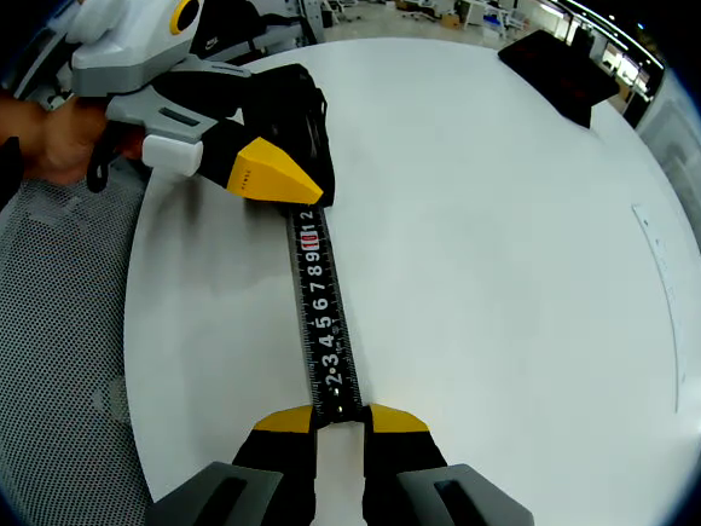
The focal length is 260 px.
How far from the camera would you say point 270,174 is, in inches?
4.6in
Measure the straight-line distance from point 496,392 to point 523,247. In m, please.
0.101m
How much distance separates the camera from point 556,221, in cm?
16.1cm
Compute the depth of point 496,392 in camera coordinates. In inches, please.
4.6in
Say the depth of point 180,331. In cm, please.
14.3cm
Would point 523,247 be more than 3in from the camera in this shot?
yes
